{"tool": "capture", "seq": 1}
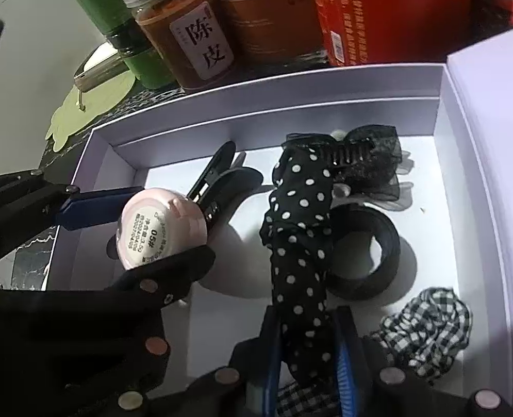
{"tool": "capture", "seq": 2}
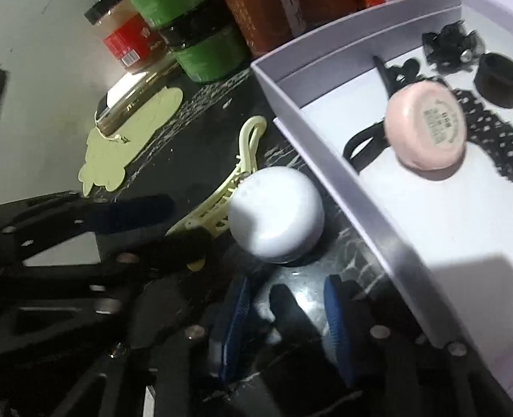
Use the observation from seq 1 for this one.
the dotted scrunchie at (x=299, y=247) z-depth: 4.6 inches
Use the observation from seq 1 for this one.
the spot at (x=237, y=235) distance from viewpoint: 7.3 inches
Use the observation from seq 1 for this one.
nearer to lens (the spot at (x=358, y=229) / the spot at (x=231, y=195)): the spot at (x=358, y=229)
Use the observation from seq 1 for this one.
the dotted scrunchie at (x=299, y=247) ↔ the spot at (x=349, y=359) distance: 1.9 inches
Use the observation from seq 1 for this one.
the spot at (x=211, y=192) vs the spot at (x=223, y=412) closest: the spot at (x=223, y=412)
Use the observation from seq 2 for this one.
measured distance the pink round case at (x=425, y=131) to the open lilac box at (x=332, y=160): 2.2 inches
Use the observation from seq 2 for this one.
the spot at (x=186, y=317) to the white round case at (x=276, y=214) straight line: 3.9 inches
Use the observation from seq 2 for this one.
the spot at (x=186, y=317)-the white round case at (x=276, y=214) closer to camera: the white round case at (x=276, y=214)
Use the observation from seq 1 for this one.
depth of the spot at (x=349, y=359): 3.0 inches
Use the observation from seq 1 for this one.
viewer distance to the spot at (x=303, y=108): 6.8 inches
